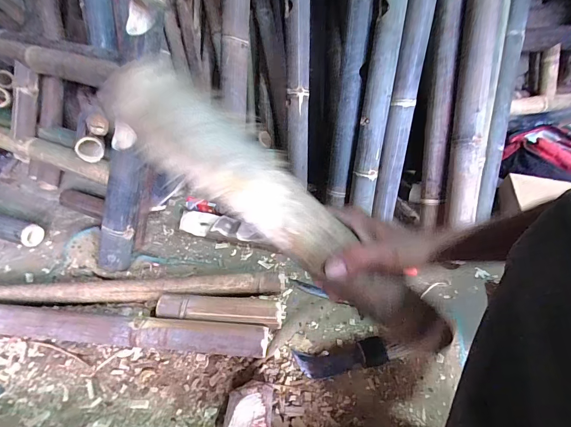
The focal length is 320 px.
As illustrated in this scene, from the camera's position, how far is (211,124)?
284 mm

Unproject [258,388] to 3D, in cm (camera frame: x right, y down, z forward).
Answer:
(-4.5, 29.3, 54.3)

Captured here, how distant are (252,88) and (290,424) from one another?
937 millimetres

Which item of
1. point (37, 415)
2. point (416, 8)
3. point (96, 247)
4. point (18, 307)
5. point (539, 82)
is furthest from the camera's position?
point (539, 82)

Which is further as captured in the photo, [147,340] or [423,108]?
[423,108]

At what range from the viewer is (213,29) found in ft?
3.689

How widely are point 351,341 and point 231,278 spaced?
287 mm

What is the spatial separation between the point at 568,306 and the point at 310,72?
1.051 metres

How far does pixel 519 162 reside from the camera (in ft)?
3.596

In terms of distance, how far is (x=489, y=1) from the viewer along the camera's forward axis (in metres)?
0.732

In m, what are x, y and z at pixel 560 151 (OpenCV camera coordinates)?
(0.897, -0.203, 1.060)

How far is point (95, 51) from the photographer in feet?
2.527

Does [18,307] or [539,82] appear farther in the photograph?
[539,82]

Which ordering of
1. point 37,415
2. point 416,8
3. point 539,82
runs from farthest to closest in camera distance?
1. point 539,82
2. point 416,8
3. point 37,415

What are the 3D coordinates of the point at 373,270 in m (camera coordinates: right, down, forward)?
(0.087, 0.057, 0.321)

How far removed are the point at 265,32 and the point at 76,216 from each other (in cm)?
88.4

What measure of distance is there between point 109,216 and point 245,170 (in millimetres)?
588

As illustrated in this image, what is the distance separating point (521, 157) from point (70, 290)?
4.509 feet

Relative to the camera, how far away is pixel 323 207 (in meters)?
0.332

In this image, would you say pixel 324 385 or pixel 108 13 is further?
pixel 108 13

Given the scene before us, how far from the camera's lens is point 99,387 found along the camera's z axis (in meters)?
0.585

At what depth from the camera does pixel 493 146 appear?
854mm

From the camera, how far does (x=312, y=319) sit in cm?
70.4
